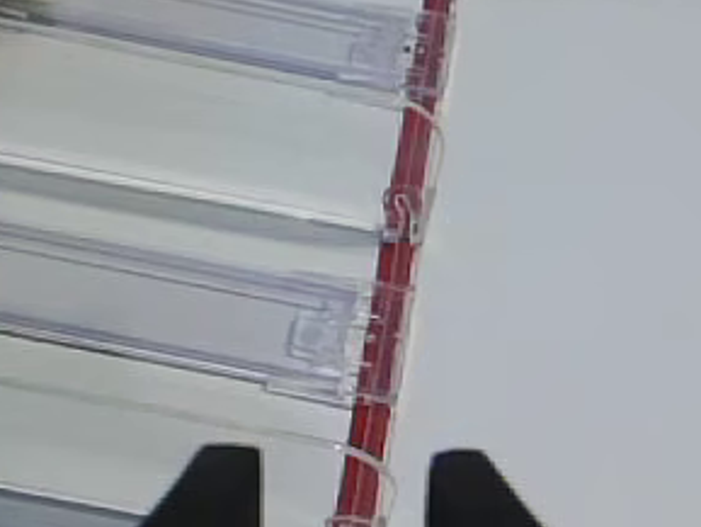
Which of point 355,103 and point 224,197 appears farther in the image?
point 355,103

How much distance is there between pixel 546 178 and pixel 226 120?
0.345 feet

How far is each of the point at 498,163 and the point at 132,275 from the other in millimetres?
124

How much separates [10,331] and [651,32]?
9.86 inches

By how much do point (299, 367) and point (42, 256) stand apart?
0.267 ft

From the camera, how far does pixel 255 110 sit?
1.263ft

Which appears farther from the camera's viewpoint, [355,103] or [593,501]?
[355,103]

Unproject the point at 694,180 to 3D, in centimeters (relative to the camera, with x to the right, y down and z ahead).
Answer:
(11.4, -2.7, 39.1)

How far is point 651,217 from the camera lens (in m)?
0.38

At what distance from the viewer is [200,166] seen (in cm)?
36.8

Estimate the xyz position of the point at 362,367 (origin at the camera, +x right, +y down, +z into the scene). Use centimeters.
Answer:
(0.3, 2.9, 33.2)

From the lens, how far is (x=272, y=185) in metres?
0.37

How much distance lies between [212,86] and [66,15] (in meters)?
0.06

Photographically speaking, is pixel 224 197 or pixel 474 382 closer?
pixel 474 382

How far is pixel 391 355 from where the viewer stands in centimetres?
33.5

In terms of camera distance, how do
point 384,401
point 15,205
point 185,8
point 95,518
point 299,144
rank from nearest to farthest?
point 95,518
point 384,401
point 15,205
point 299,144
point 185,8

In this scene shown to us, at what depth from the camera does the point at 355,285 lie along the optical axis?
348 millimetres

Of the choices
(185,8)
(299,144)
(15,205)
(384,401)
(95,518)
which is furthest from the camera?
(185,8)

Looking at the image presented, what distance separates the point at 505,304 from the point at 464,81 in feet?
0.30

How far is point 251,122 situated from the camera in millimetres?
382

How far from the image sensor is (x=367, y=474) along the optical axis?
0.31 meters

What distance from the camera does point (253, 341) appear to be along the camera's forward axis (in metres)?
0.33

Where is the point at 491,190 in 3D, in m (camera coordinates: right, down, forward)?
(0.045, -0.023, 0.377)
